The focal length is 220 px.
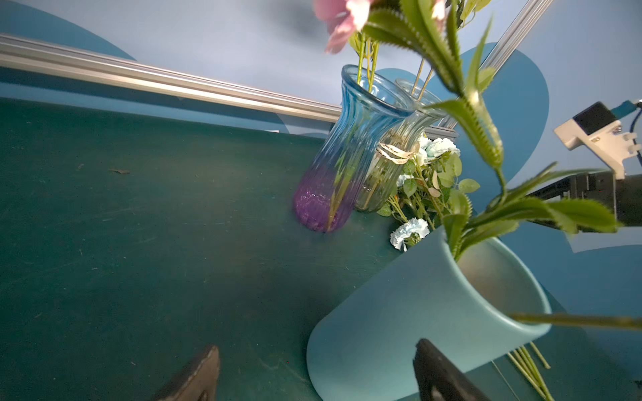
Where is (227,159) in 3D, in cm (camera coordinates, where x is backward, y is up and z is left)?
(-41.4, 9.5, 16.6)

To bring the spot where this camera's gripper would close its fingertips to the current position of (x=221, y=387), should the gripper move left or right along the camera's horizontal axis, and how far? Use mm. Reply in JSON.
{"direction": "left", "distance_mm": 94}

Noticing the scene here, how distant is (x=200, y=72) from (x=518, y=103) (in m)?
0.75

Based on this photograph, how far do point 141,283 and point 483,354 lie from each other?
0.31 meters

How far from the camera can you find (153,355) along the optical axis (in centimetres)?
21.8

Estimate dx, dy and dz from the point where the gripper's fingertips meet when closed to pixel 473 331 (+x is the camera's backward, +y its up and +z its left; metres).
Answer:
(-0.016, -0.004, -0.078)

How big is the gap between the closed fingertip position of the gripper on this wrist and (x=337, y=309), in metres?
0.13

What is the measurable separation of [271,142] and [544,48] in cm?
66.9

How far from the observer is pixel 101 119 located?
370 millimetres

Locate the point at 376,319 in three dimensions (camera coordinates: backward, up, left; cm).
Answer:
(-16.0, -6.9, -4.2)

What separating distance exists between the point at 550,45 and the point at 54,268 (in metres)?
0.95

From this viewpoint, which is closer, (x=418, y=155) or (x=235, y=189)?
(x=235, y=189)

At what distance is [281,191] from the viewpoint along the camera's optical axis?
41.2 centimetres

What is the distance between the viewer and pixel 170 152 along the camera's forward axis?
37.7cm

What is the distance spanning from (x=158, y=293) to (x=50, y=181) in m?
0.20

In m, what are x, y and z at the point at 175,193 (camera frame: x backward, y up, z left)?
(-0.333, 0.030, 0.209)

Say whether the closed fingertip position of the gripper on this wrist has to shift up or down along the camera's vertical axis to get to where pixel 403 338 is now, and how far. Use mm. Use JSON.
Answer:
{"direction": "down", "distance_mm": 23}

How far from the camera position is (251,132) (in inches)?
19.45

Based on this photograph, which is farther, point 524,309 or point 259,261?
point 259,261

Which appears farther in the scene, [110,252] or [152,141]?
[152,141]

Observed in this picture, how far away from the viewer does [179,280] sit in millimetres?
264

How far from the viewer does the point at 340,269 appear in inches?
13.87

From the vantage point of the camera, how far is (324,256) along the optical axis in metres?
0.36

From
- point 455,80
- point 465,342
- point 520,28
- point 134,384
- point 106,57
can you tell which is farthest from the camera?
point 520,28

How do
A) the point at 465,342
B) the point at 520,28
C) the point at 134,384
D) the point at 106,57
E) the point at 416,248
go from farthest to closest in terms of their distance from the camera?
the point at 520,28, the point at 106,57, the point at 134,384, the point at 416,248, the point at 465,342

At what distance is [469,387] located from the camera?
0.07 m
